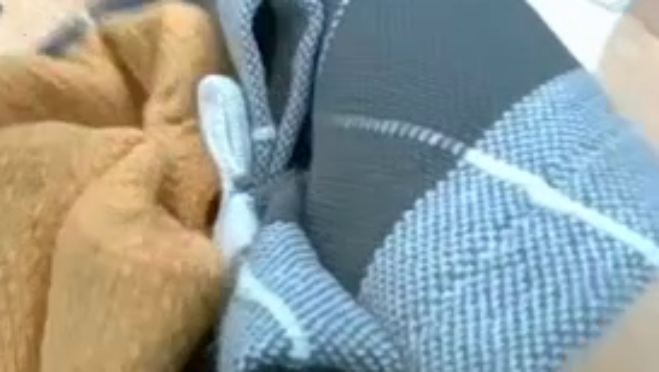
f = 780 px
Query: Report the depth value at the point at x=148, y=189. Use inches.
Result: approx. 3.8 inches
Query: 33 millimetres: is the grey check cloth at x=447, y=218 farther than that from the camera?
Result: yes
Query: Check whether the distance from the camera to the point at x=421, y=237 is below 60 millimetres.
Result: no
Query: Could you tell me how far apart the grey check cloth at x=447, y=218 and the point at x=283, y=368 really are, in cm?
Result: approx. 2.1 centimetres
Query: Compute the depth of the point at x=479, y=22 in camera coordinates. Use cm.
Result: approx. 8.8 centimetres
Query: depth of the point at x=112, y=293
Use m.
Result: approx. 0.086 metres
